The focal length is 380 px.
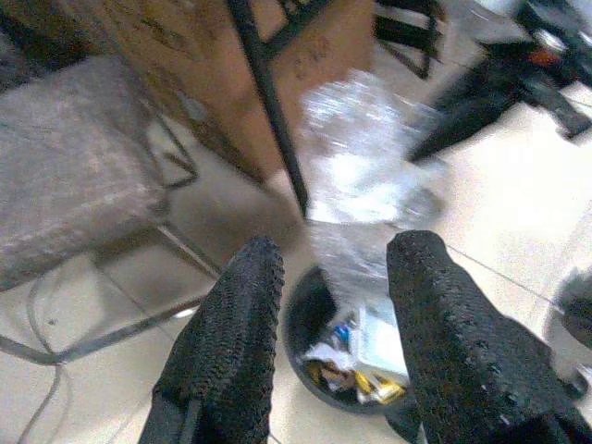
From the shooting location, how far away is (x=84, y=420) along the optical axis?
773 millimetres

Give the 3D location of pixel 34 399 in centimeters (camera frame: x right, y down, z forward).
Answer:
(-56.6, 38.3, 80.2)

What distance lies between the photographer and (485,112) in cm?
22.7

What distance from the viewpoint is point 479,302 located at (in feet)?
0.22

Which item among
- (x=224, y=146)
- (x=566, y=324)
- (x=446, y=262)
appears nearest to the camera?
(x=446, y=262)

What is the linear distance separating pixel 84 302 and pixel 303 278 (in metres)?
0.60

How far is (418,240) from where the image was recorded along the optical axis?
0.09 meters

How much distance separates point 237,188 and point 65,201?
1.590 feet

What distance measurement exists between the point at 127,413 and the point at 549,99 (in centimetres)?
87.8

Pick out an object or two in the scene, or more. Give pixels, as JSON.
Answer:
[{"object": "bin", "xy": [309, 318]}, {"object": "wrap", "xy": [368, 180]}]

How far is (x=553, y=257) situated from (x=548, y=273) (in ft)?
0.13

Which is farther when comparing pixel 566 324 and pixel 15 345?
pixel 15 345

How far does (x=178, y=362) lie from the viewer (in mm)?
64

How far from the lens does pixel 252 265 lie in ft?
0.27

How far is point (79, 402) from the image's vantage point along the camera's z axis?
789mm

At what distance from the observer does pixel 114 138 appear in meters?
0.54

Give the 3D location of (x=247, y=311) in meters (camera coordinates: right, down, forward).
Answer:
(-0.009, 0.017, 0.070)
